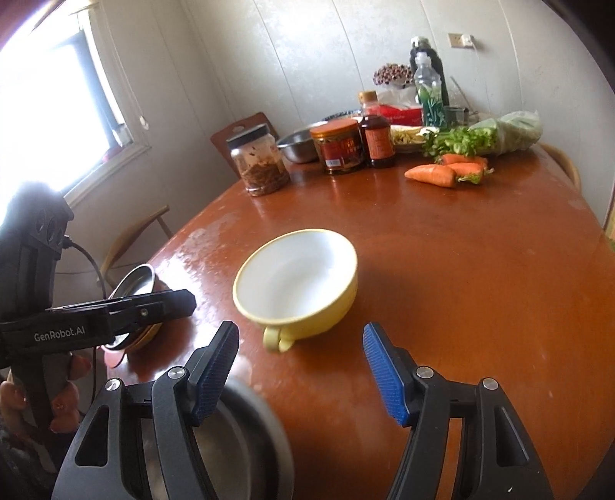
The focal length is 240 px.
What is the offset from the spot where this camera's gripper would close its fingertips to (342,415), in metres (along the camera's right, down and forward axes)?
(0.027, 0.075, 0.016)

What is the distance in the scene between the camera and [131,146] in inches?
32.60

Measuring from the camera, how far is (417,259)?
233 millimetres

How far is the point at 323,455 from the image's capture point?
12.5 centimetres

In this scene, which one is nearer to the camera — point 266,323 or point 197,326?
point 266,323

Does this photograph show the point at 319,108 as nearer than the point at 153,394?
No

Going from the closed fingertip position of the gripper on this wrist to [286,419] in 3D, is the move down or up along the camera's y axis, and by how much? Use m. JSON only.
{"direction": "down", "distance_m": 0.084}

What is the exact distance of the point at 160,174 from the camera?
1.011 metres

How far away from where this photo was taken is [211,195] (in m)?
1.322

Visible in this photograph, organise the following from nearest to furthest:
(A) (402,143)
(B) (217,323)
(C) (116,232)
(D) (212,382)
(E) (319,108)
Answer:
1. (D) (212,382)
2. (B) (217,323)
3. (A) (402,143)
4. (C) (116,232)
5. (E) (319,108)

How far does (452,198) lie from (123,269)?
4.045 ft

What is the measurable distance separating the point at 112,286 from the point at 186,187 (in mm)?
683

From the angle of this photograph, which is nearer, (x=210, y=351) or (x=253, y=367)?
(x=210, y=351)

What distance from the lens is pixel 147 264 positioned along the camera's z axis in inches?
11.62

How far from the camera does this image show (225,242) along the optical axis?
0.388 metres

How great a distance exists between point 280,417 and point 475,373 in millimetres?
155

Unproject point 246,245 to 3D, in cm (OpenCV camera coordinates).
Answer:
(-8.8, -2.7, 35.8)

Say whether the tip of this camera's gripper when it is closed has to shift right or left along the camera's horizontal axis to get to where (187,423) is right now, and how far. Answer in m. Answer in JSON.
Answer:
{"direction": "left", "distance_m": 0.037}

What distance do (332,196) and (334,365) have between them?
28.7cm

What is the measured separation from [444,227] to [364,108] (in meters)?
0.269

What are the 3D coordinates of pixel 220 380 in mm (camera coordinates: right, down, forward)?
(-35, 49, 86)

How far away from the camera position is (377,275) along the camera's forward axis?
234mm

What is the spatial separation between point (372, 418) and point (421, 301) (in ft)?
0.366

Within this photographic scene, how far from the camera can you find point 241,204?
49.4 cm

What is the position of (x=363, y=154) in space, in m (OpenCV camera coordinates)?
(0.122, -0.219, 0.433)

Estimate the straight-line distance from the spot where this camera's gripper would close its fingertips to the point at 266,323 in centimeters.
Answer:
5.1

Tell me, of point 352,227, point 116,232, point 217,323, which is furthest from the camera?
point 116,232
